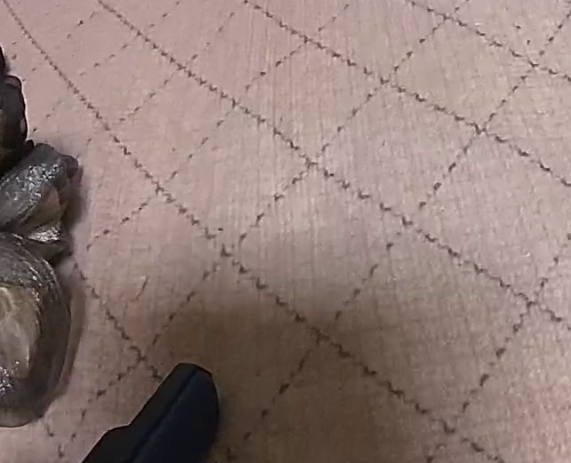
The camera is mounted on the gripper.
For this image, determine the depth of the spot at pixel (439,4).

Around 16.8 cm.

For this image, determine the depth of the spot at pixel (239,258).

Around 13.4 cm.

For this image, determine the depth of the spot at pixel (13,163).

Around 12.7 cm.

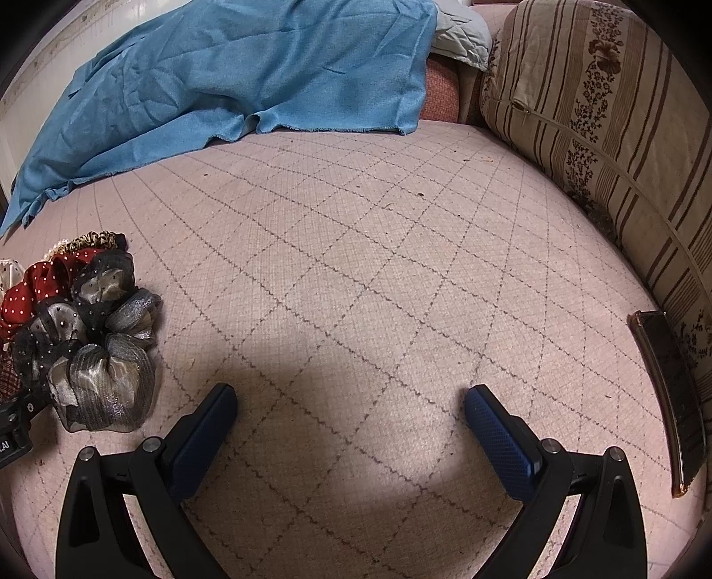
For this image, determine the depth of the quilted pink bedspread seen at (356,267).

Around 15.1 cm.

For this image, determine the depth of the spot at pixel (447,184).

Around 21.7 cm.

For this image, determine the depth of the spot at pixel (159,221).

Around 18.2 cm.

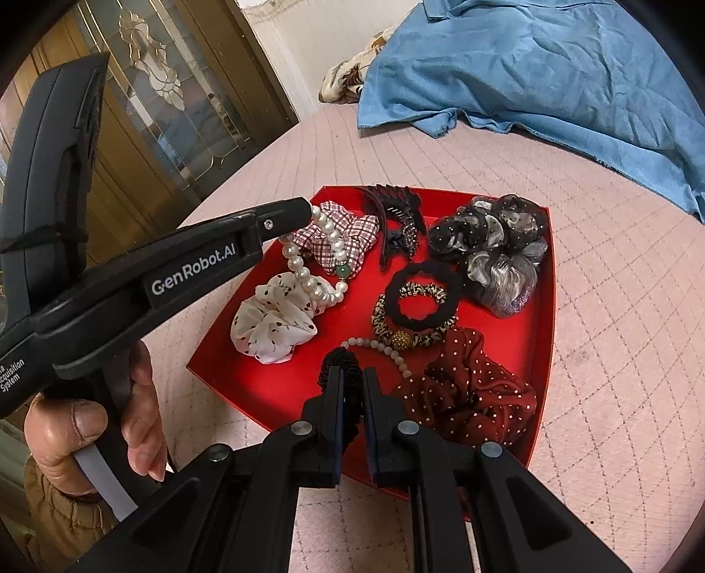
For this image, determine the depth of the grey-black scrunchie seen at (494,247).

Around 16.0 cm.

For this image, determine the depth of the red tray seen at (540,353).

Around 13.2 cm.

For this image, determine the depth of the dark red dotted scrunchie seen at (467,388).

Around 12.7 cm.

